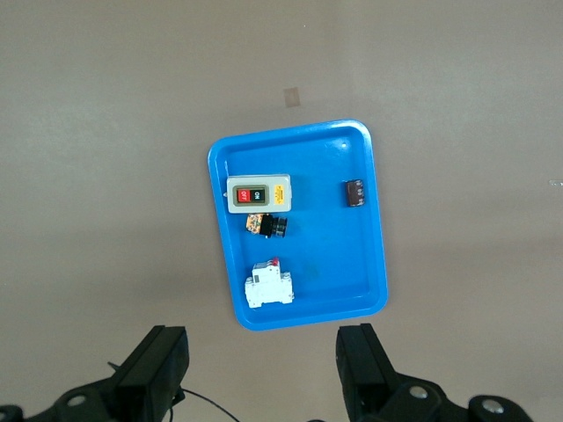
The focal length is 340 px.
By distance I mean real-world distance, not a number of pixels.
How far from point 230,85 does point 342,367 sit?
49.7 centimetres

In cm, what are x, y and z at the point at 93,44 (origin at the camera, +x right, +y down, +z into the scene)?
(-30.9, -27.7, 54.8)

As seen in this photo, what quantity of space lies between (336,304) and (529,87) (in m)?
0.486

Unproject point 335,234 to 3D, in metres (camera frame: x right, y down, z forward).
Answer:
(0.090, 0.034, 0.597)

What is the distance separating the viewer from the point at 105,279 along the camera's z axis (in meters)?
0.611

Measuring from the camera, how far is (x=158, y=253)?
604mm

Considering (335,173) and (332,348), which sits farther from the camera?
(332,348)

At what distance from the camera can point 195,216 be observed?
1.945ft

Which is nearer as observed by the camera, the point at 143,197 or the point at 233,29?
the point at 233,29

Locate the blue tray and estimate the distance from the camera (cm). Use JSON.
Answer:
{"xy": [325, 263], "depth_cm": 60.5}

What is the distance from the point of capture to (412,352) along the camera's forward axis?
0.633 m

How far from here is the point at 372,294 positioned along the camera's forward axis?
598mm

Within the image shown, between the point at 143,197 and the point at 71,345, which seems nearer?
the point at 143,197

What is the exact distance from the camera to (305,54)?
0.551 metres

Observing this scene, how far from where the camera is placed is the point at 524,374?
641 millimetres

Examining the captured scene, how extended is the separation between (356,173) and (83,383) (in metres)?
0.643

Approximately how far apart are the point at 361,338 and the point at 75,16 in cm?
64.6

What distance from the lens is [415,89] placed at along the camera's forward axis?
0.559 meters
